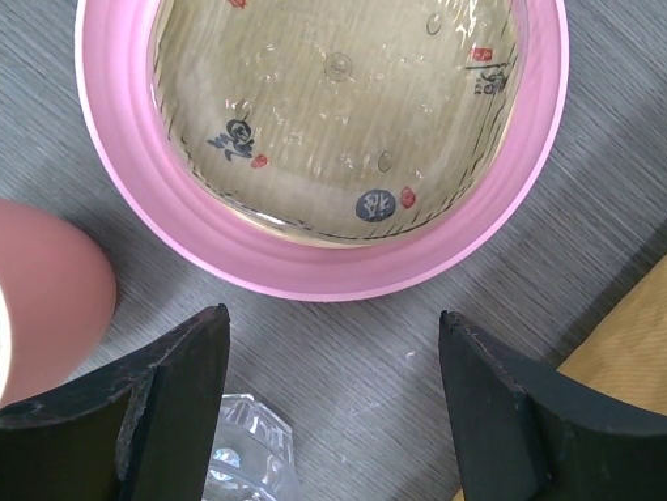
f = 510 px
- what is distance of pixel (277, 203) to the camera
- 0.219 m
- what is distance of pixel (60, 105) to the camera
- 0.231 m
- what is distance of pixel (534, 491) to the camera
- 0.075 m
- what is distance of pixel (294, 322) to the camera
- 0.239 m
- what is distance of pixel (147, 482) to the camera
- 0.086 m
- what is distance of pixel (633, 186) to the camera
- 0.240 m
